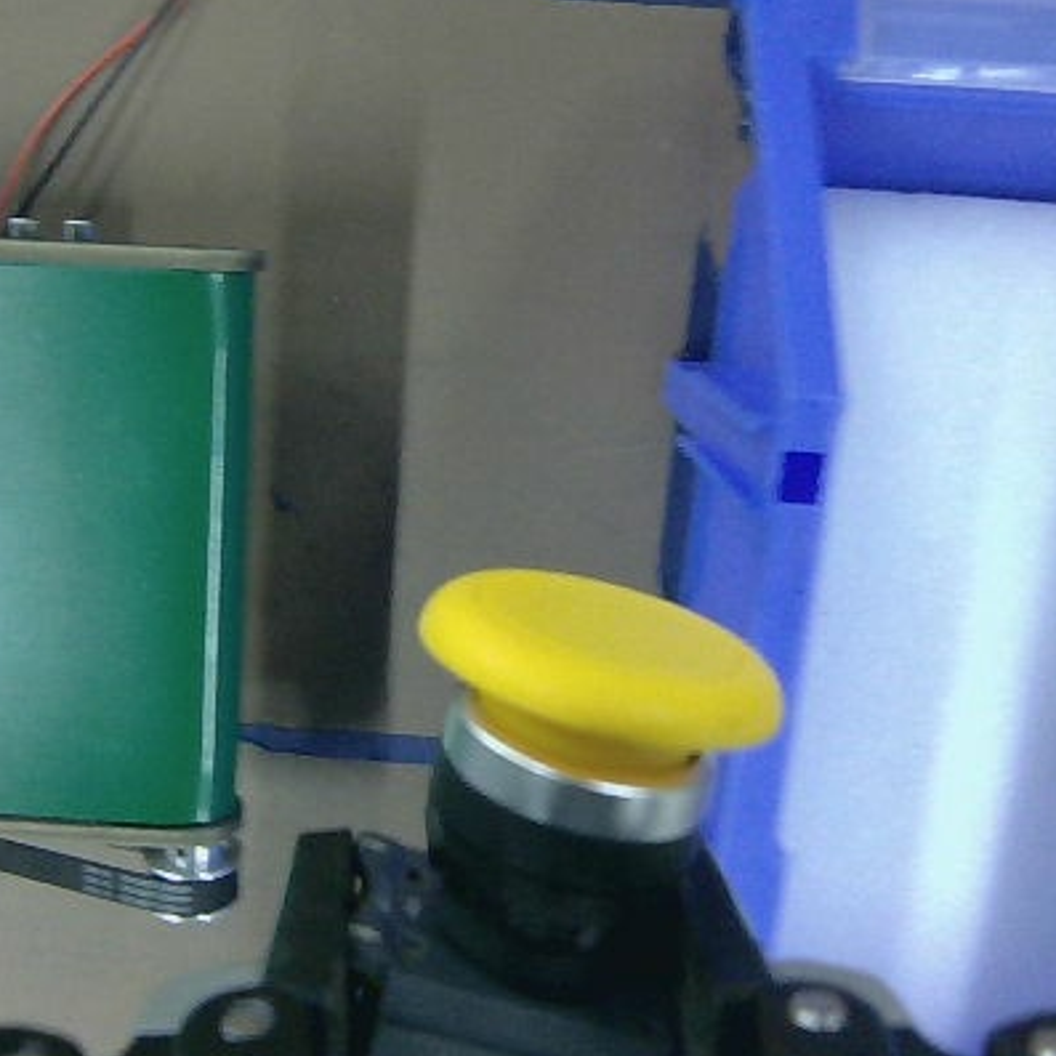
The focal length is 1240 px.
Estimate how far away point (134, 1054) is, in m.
0.115
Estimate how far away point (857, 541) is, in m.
0.357
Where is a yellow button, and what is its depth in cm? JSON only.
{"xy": [605, 682], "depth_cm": 13.7}
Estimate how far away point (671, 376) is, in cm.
36.0
